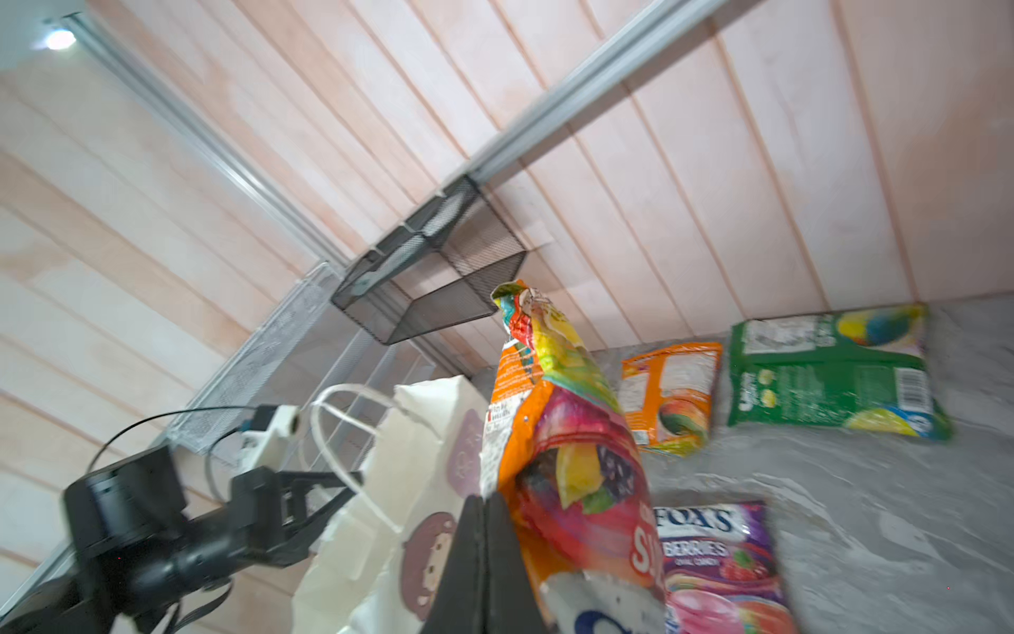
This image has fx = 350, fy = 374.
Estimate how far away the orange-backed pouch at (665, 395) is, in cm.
46.8
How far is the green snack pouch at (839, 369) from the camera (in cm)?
35.6
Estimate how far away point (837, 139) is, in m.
0.309
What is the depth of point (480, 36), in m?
0.378
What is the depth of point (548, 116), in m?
0.362
